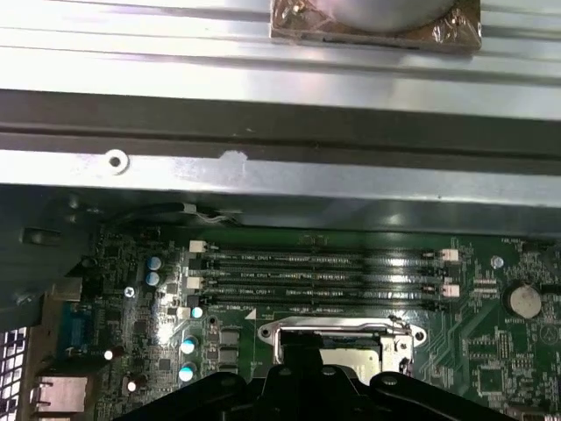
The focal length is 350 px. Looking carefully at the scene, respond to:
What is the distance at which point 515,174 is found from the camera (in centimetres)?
7.1

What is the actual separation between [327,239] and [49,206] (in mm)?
149

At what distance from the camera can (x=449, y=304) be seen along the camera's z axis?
21.8cm

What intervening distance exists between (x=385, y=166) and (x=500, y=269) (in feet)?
0.661

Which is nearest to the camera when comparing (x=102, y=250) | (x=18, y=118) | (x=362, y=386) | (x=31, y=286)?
(x=18, y=118)

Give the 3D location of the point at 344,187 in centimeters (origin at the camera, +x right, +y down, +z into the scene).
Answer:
(1.3, -0.6, 7.0)

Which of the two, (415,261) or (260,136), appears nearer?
(260,136)

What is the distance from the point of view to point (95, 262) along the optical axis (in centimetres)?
21.1

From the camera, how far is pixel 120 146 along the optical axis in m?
0.068

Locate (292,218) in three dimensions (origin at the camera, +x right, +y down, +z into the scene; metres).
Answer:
(0.007, 0.002, 0.195)

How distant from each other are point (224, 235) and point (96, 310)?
0.089 meters

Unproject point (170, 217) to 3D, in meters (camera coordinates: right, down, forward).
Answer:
(-0.062, 0.001, 0.199)

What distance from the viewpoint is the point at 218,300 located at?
0.690 ft

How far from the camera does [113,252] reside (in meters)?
0.214

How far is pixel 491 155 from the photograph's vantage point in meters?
0.071

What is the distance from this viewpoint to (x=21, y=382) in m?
0.166

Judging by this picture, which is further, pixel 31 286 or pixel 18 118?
pixel 31 286

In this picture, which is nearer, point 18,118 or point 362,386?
point 18,118

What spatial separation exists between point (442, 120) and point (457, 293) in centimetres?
16.3

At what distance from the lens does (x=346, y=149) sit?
70mm

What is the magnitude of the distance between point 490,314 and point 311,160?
0.211 meters

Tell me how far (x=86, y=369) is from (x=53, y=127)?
0.166m

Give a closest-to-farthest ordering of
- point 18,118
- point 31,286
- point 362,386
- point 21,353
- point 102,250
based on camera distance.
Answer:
point 18,118, point 362,386, point 31,286, point 21,353, point 102,250
